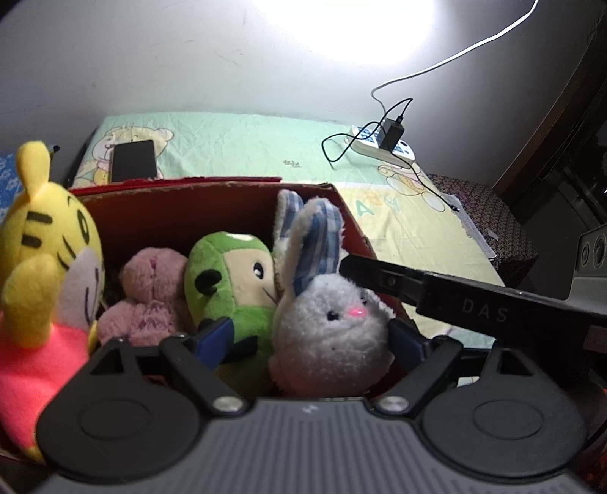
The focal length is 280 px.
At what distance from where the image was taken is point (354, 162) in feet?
1.921

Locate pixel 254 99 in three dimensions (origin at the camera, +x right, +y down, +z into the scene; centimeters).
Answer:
(-13.1, -34.4, 55.9)

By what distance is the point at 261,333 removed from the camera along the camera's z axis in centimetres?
16.7

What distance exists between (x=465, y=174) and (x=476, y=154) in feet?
0.387

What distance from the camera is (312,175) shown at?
496mm

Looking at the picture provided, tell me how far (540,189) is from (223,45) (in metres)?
2.644

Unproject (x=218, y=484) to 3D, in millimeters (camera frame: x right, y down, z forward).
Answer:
(-16, 40, 34)

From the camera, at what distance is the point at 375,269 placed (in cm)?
15.4

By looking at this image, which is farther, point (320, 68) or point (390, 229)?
point (320, 68)

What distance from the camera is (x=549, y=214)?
185.0 centimetres

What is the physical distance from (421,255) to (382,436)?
0.447 meters

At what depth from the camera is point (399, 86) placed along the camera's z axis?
2.144 ft

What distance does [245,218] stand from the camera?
0.247 m

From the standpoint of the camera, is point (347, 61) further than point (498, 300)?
Yes

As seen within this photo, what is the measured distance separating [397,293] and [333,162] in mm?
457

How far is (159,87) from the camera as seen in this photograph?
0.440 metres

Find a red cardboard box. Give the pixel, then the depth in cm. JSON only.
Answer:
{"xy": [213, 212], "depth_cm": 22.7}

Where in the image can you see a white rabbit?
[330,323]

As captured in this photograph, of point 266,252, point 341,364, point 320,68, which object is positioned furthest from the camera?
point 320,68
